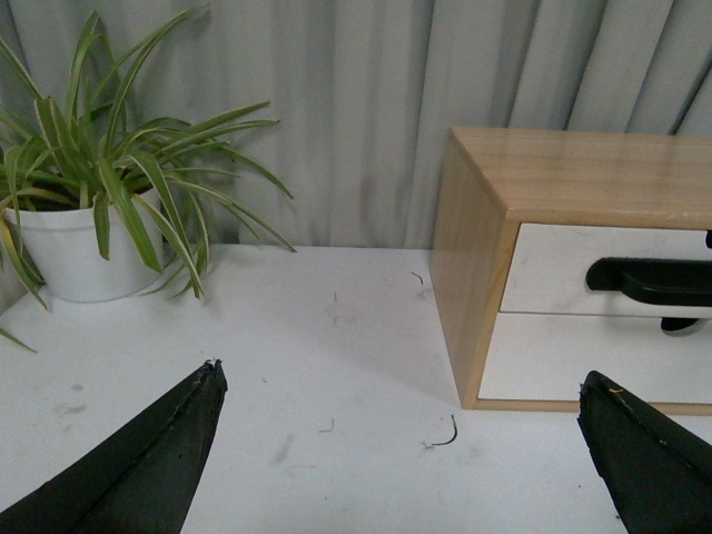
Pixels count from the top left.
the potted spider plant at (83, 238) observed depth (metres) = 0.50
the surface at (73, 80) camera distance (metres) = 0.53
farther-by the surface at (83, 178) vs the surface at (118, 399) (metres) = 0.10
farther target (the surface at (693, 402), the surface at (545, 21)) = surface at (545, 21)
straight-line distance the potted spider plant at (83, 238) to the surface at (22, 391) (metres) = 0.17
